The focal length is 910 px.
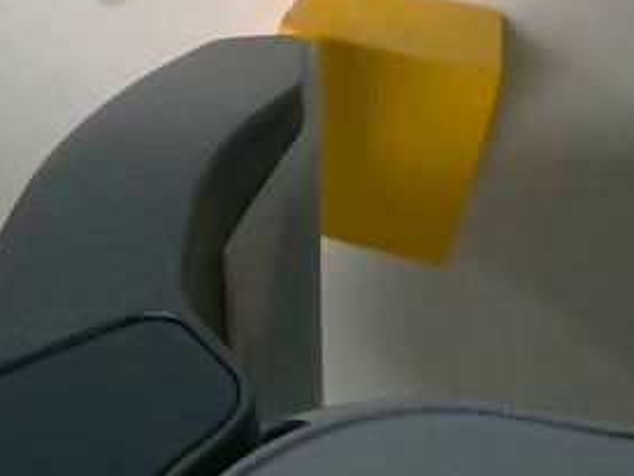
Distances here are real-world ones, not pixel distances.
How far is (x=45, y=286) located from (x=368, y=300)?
0.153 meters

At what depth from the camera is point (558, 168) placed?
0.203 metres

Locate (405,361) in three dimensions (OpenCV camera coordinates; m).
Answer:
(0.022, 0.031, 0.237)

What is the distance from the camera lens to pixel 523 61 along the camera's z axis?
0.191 metres

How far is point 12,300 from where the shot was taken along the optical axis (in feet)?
0.262

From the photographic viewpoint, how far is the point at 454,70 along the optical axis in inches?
5.95

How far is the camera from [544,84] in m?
0.193

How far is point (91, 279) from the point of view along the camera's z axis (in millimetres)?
81

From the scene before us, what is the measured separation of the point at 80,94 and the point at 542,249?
0.378 feet

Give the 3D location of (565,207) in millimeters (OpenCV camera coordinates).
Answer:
(56, -7, 208)

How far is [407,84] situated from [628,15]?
0.059m

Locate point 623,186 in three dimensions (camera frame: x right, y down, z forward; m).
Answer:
(0.068, -0.011, 0.202)

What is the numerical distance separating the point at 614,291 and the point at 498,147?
0.046 m

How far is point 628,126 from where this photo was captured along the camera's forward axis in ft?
0.640

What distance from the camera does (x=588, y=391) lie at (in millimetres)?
233

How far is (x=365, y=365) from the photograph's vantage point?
9.43 inches
